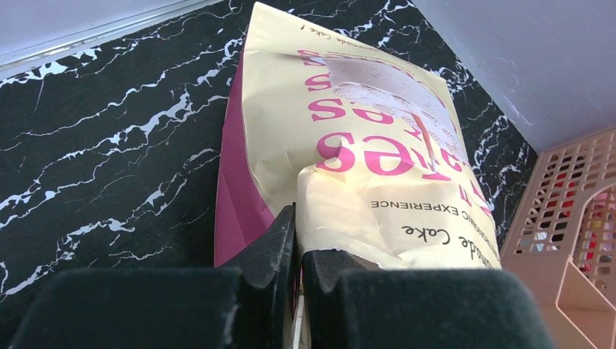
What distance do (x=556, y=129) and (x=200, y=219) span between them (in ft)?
1.916

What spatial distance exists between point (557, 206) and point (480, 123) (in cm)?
16.3

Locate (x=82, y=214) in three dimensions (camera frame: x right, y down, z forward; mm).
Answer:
(-184, 31, 260)

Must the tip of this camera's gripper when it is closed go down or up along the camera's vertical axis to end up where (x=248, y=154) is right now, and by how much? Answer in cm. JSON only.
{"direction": "up", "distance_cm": 3.1}

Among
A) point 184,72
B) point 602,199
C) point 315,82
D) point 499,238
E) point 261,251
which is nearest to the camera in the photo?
point 261,251

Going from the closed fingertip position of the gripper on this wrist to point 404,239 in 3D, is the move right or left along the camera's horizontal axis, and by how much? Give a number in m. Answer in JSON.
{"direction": "right", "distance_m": 0.041}

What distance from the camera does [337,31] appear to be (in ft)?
1.456

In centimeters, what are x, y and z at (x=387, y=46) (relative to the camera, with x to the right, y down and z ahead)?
(12.9, -19.9, 47.4)

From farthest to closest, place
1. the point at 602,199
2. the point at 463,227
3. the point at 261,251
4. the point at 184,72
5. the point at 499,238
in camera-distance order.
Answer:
the point at 602,199, the point at 499,238, the point at 184,72, the point at 463,227, the point at 261,251

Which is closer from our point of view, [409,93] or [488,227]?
[488,227]

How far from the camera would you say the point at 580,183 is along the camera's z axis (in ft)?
1.374

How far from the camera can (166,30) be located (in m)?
0.344

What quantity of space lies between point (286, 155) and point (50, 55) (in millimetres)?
286

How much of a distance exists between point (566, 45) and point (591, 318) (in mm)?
374

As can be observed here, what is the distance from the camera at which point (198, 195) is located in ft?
0.987

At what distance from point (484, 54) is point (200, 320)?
2.081 ft

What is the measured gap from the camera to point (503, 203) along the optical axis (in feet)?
1.515

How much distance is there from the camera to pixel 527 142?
21.12 inches

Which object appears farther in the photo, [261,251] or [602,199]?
[602,199]

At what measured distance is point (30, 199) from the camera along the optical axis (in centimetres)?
25.0

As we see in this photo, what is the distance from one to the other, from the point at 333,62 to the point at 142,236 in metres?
0.215

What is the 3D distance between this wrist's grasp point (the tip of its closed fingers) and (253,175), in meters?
0.033

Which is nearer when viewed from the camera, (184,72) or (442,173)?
(442,173)

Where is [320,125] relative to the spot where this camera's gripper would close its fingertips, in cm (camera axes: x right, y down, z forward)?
(1.1, -4.5, 1.2)

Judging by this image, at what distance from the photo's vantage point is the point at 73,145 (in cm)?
27.4

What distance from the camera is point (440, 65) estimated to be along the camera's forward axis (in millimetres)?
510

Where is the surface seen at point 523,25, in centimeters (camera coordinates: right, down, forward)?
(33.9, -23.4, 47.6)
